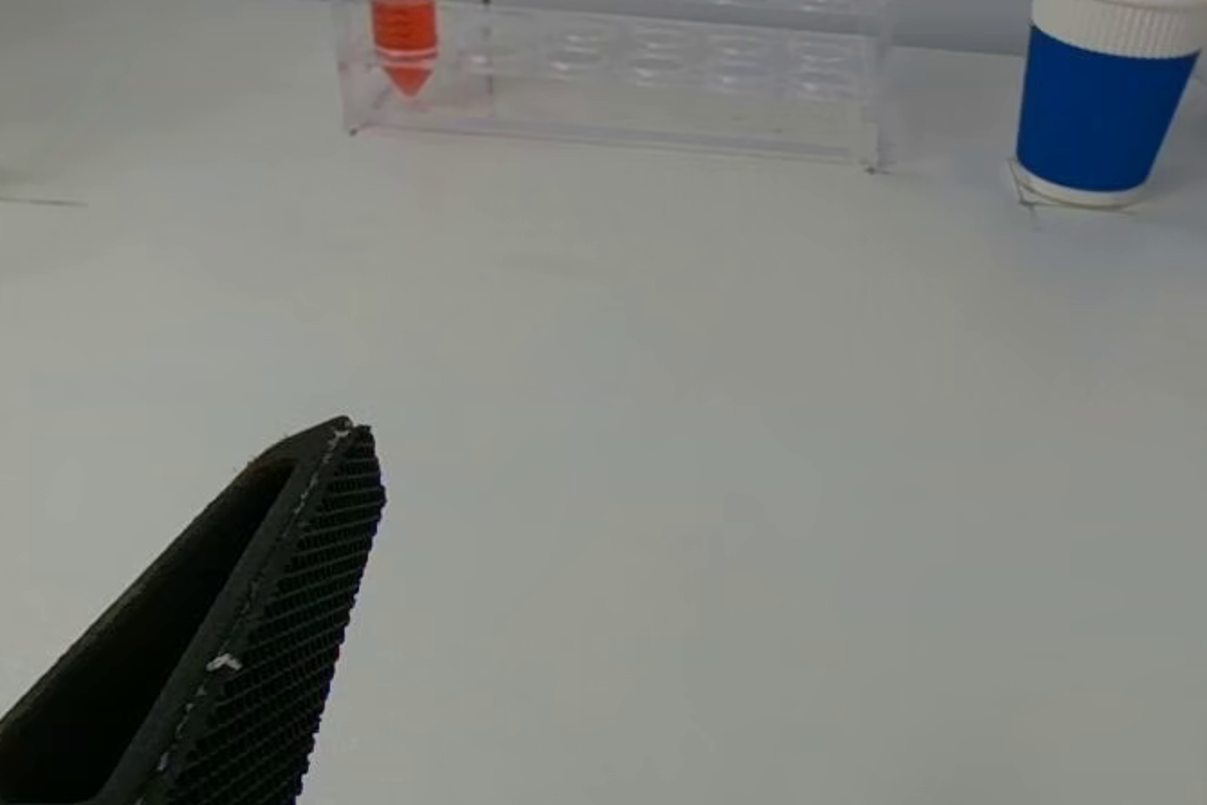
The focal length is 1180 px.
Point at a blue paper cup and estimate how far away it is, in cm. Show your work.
Pixel: (1112, 38)
Endpoints: (1026, 67), (1184, 84)
Span in the image = √((1184 - 1026)² + (84 - 67)²) = 159 px
Real span ≈ 6.3 cm
Depth = focal length × real span / span in the image = 1180 × 6.3 / 159 = 46.8 cm
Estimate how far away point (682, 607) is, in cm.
30.3
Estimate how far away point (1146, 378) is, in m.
0.403
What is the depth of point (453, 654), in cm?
28.4
